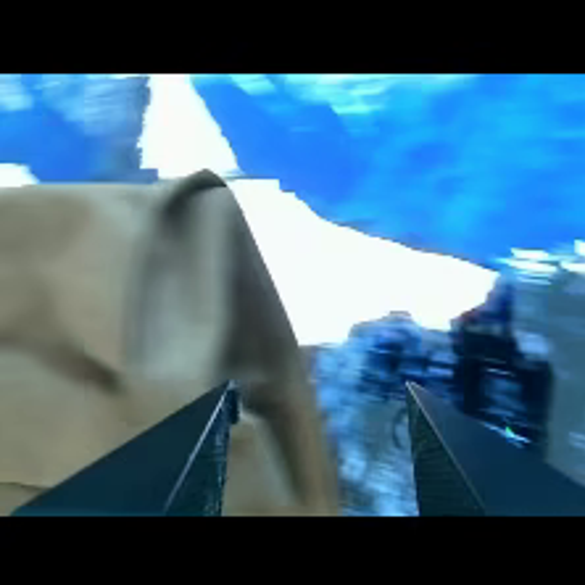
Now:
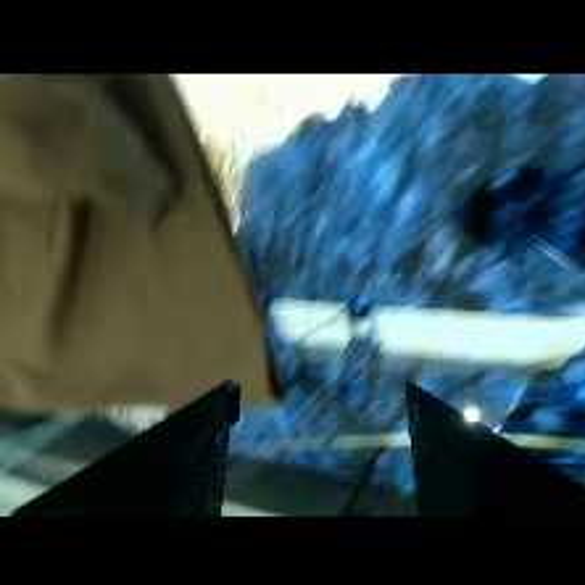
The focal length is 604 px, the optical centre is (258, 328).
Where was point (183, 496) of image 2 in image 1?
on the gripper
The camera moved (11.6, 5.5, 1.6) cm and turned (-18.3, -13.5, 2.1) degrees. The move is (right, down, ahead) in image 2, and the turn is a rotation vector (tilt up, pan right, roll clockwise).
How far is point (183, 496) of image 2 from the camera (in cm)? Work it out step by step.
Same point in image 1: it moves with the camera, so can't triangulate
Depth ≈ 11.9 cm
